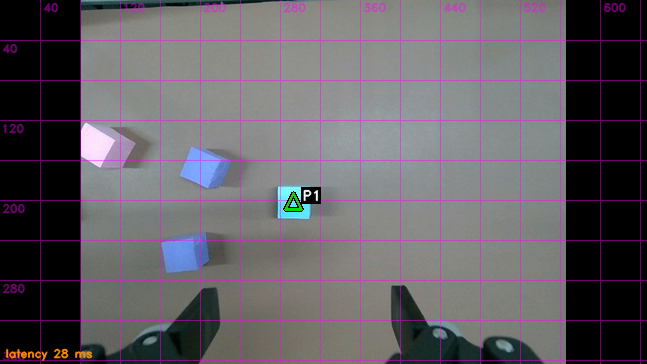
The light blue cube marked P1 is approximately six centimetres in width.
